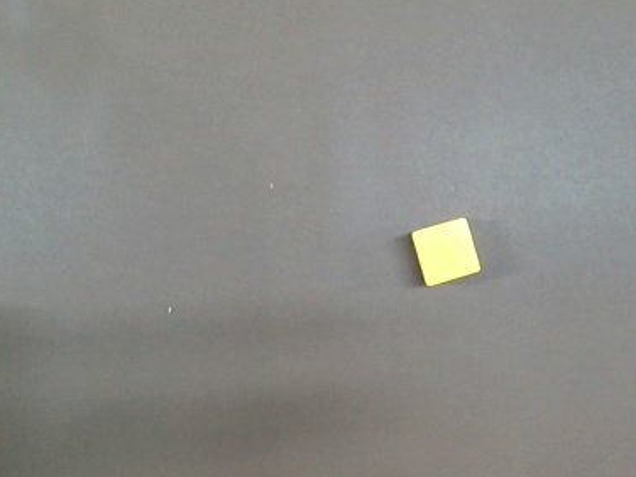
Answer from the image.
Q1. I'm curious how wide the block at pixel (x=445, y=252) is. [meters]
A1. To grasp the block at pixel (x=445, y=252), the gripper must open about 0.051 meters.

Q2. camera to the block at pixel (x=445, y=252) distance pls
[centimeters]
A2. From where the picture was taken, the block at pixel (x=445, y=252) is about 58.4 centimeters away.

